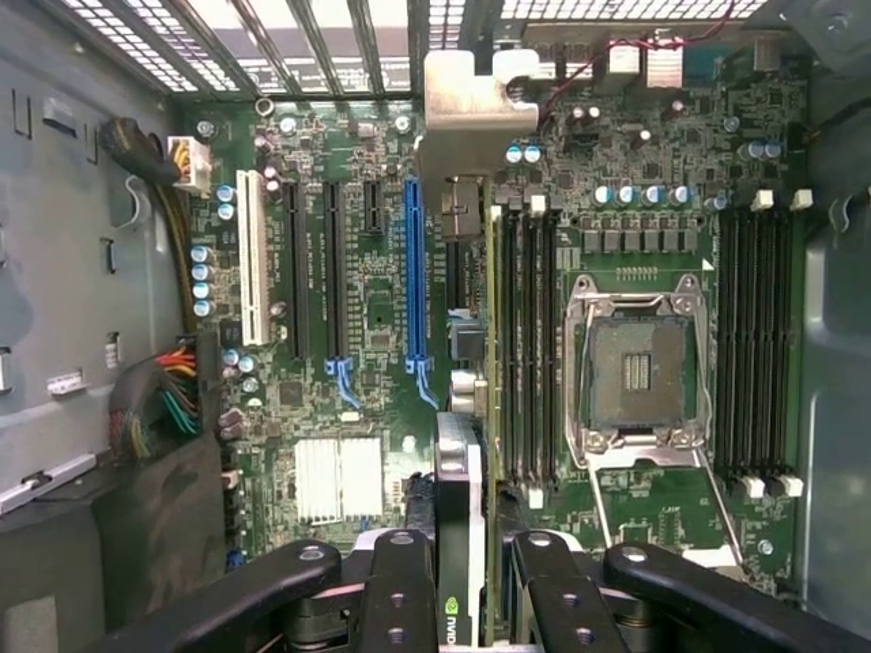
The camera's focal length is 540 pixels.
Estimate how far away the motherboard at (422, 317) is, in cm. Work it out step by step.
Real size ≈ 31.4 cm
Endpoints: (198, 313), (800, 324)
Size in the image = √((800 − 198)² + (324 − 313)²) = 602 px
Distance = focal length × real size ÷ size in the image = 540 × 31.4 ÷ 602 = 28.2 cm
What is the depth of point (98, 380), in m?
0.209
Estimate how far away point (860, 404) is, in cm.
25.1
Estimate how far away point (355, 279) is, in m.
0.277
